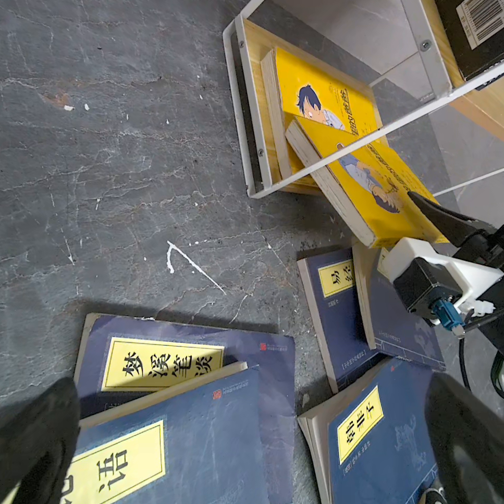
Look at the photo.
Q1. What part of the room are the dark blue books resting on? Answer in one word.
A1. Floor

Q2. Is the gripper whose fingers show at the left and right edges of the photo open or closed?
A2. The gripper is open, with its fingers spread wide apart.

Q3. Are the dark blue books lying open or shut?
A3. The dark blue books are shut.

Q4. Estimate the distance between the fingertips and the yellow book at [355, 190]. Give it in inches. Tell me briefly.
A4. My estimate: 9.9in.

